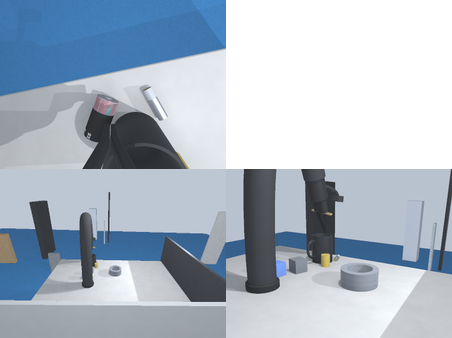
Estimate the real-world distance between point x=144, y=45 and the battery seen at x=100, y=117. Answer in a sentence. The distance is about 967 mm.
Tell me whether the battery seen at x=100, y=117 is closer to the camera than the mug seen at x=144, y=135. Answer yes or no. no
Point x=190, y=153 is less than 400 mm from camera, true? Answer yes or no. yes
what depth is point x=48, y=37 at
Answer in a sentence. Its depth is about 1127 mm.
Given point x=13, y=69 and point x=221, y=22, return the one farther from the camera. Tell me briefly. Point x=13, y=69.
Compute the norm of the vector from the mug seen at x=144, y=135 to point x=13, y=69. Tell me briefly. About 1346 mm.
